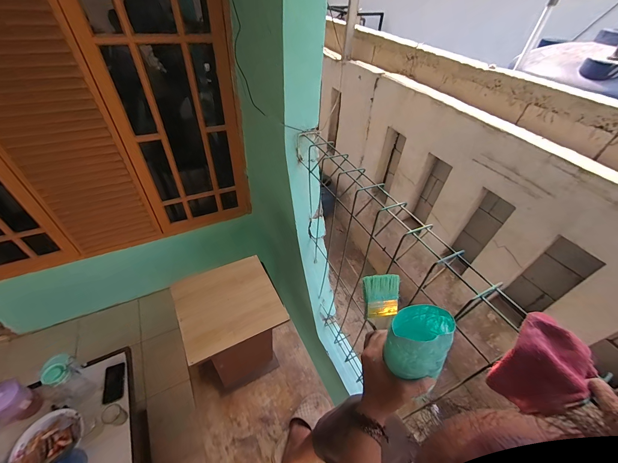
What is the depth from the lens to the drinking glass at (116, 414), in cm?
109.6
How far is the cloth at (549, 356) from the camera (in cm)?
48.8
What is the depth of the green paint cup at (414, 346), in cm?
40.8
